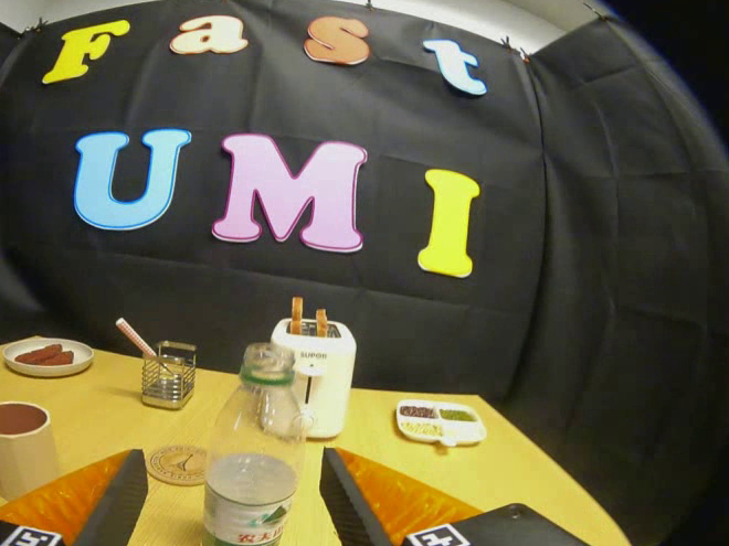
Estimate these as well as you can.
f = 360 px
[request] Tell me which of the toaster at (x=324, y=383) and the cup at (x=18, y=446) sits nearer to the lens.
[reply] the cup
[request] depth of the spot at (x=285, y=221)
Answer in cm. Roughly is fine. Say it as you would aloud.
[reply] seventy-nine centimetres
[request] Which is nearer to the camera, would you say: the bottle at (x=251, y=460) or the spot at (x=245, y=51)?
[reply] the bottle at (x=251, y=460)
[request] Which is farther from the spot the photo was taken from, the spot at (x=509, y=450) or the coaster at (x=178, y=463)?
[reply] the spot at (x=509, y=450)
